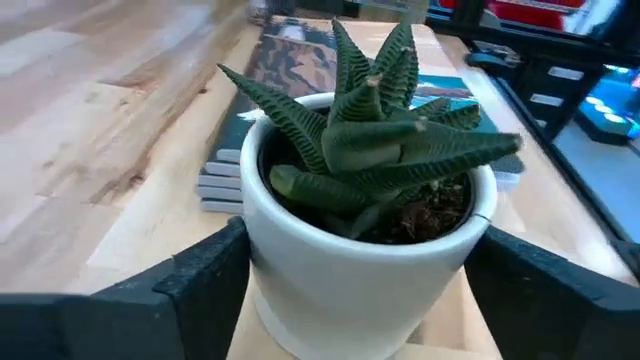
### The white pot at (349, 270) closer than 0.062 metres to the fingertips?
Yes

